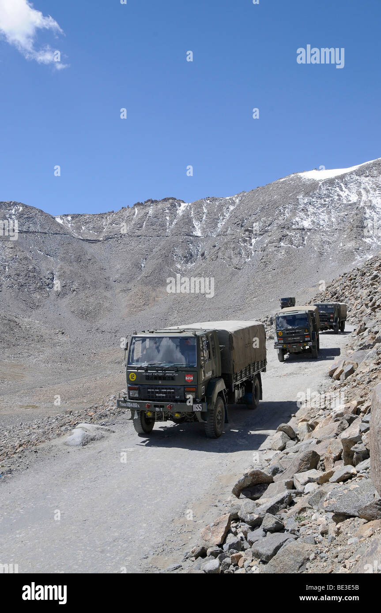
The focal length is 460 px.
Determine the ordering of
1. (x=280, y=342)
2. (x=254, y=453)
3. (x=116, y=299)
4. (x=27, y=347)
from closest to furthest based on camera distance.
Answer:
(x=254, y=453) < (x=280, y=342) < (x=27, y=347) < (x=116, y=299)

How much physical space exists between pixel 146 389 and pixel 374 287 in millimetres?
27691

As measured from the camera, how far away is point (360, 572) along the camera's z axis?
3.98m

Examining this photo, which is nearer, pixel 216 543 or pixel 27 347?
pixel 216 543

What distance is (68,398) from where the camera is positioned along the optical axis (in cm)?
2441

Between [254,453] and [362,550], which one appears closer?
[362,550]

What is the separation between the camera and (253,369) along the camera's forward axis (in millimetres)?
15273

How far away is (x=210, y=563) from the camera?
5.43 meters

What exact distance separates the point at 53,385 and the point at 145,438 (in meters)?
18.8

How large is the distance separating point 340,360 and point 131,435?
9499 millimetres

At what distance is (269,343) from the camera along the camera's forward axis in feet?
105

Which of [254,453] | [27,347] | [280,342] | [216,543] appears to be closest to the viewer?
[216,543]

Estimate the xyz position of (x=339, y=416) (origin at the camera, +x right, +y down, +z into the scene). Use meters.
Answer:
(3.14, 2.33, 9.70)

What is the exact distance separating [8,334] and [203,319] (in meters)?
23.5

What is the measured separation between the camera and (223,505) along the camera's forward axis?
25.6ft

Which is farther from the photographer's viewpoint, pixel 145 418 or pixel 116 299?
pixel 116 299

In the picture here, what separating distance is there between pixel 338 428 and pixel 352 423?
27 cm

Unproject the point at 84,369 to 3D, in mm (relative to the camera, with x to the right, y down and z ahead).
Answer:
(-8201, 4890, 35719)

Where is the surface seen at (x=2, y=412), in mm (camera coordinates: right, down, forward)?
(-8855, 5011, 21688)

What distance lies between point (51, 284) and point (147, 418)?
6876 cm

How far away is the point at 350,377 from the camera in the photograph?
1438 cm

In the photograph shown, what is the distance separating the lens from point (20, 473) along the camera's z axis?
9734mm

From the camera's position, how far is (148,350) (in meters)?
11.8
